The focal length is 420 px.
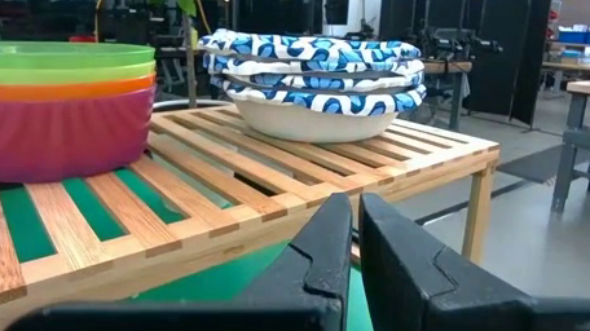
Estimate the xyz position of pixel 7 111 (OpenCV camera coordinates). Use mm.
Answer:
(-147, -28, 221)

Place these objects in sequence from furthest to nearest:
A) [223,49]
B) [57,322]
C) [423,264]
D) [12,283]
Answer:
1. [223,49]
2. [12,283]
3. [423,264]
4. [57,322]

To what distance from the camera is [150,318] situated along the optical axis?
0.118 ft

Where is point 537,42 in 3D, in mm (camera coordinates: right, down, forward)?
(2564, -1304, 4213)

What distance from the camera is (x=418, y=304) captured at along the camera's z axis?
61 mm

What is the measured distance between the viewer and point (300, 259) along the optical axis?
72 mm

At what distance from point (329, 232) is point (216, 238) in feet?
0.44

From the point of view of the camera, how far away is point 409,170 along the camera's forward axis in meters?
0.29

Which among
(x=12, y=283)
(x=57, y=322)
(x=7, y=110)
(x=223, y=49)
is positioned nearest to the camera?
(x=57, y=322)

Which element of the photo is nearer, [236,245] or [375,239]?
[375,239]

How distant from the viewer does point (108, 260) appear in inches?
6.94

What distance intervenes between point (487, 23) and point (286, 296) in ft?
17.11

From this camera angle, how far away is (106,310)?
35mm

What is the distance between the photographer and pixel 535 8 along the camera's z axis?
4.17 meters

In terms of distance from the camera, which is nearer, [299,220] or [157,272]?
[157,272]

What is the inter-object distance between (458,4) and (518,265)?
320.6 cm

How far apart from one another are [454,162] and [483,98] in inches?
193.31

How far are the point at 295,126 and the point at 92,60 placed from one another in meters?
0.16

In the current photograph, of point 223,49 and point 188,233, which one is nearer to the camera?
point 188,233

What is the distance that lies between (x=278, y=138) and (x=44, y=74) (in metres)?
0.18

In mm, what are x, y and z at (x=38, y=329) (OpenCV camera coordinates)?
(-21, 13, 36)

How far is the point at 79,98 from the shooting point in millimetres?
231

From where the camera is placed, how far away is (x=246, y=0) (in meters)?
3.89
